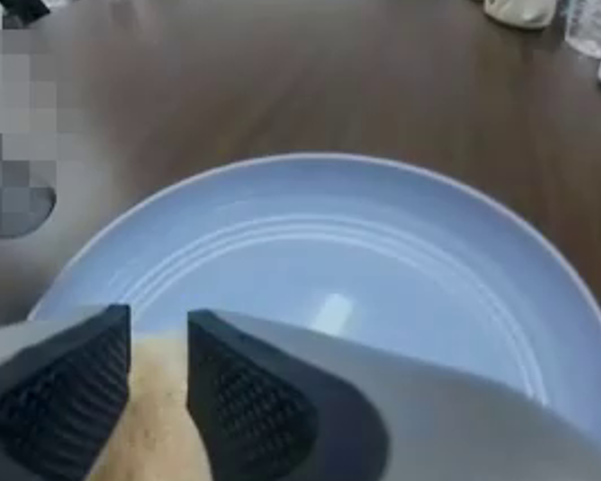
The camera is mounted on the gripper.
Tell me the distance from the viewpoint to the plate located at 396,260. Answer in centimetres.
19.7
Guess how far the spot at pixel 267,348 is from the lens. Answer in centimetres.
9.3
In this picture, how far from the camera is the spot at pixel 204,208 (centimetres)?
19.4
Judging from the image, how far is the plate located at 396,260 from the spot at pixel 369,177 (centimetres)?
4.7
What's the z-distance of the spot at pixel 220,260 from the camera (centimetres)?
19.4
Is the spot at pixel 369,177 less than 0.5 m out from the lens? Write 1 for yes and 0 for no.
1
